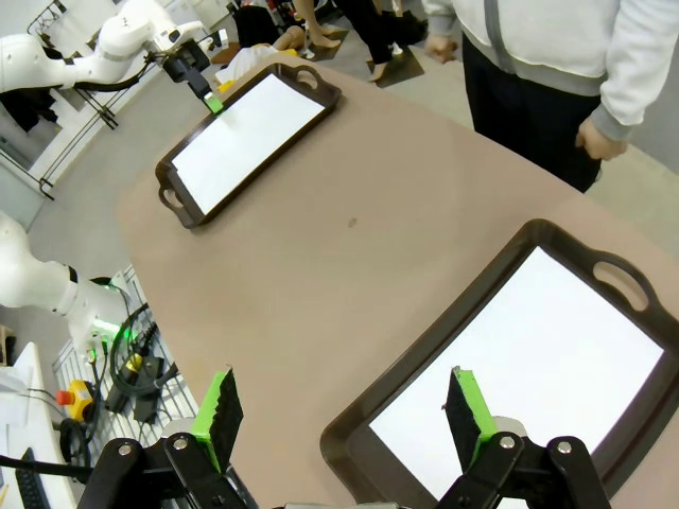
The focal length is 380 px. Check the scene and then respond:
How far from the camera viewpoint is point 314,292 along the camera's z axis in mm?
533

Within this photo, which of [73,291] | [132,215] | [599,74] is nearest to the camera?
[599,74]

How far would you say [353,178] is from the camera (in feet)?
1.96

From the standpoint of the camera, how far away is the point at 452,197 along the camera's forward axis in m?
0.52

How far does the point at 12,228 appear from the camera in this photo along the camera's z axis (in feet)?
1.90

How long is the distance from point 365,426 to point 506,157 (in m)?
0.42

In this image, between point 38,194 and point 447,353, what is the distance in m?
4.58

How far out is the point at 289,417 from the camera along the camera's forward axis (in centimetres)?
46.4

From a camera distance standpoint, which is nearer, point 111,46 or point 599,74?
point 599,74

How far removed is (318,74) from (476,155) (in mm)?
382

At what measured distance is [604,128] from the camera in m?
0.46

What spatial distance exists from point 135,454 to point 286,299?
1.511 ft

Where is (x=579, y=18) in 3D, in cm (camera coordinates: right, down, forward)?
(32.5, -33.5, 36.9)

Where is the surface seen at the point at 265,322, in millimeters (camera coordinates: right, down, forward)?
(-109, 84, 539)

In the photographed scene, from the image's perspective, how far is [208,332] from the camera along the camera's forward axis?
570 millimetres

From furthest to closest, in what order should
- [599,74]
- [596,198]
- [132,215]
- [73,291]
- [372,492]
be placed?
[596,198], [132,215], [73,291], [599,74], [372,492]

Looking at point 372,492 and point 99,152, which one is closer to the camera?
point 372,492

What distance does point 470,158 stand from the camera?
536mm

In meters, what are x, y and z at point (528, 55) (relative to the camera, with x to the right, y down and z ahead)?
(0.296, -0.330, 0.490)

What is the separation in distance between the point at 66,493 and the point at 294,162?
2.999 feet

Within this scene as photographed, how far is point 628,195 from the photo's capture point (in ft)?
3.81

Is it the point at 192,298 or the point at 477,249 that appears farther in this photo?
the point at 192,298

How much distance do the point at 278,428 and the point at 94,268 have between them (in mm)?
2418
